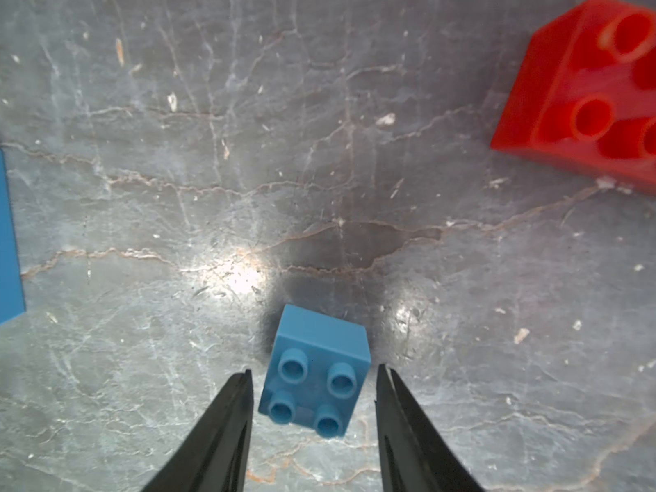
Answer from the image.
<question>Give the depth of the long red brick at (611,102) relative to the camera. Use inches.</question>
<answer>2.7 inches, roughly.</answer>
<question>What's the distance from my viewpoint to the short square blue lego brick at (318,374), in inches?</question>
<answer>The short square blue lego brick at (318,374) sits about 3.5 inches away.</answer>
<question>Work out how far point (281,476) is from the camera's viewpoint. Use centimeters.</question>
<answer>Estimated at 12.9 centimeters.</answer>
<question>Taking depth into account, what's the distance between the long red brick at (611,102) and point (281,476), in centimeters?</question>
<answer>The distance is about 17.0 centimeters.</answer>
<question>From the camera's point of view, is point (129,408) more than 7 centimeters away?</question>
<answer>Yep</answer>
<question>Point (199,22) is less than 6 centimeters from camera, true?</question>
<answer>Nope</answer>
